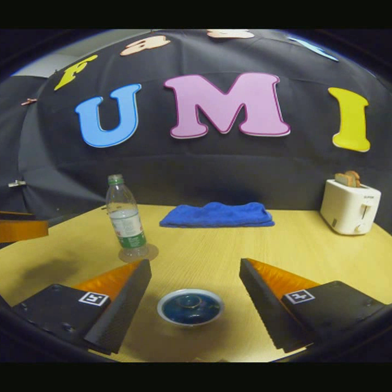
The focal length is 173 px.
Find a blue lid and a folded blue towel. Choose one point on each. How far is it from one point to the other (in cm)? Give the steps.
Blue lid: at (190, 302), depth ≈ 19.7 cm
Folded blue towel: at (218, 214), depth ≈ 52.1 cm
Offset in the image plane ≈ 13.3 cm
Depth offset = 52.1 - 19.7 = 32.4 cm
Distance = sqrt(offset in the image plane^2 + depth offset^2) = sqrt(13.3^2 + 32.4^2) = 35.0 cm
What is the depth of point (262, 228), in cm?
46.0
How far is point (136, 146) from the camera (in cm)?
56.2
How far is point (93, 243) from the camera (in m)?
0.406
